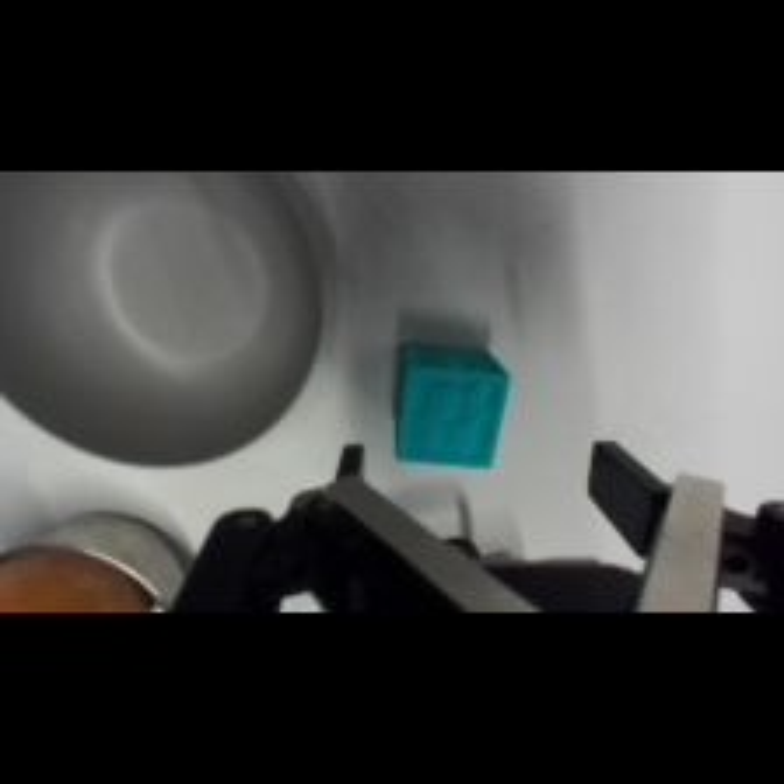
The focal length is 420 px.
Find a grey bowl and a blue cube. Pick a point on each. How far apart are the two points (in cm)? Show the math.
Grey bowl: pixel (148, 320), depth ≈ 25.3 cm
Blue cube: pixel (449, 400), depth ≈ 21.7 cm
Offset in the image plane ≈ 18.1 cm
Depth offset = 25.3 - 21.7 = 3.6 cm
Total distance = sqrt(offset in the image plane^2 + depth offset^2) = sqrt(18.1^2 + 3.6^2) = 18.5 cm
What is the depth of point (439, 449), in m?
0.229
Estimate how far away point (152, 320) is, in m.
0.253
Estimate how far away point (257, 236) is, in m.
0.239
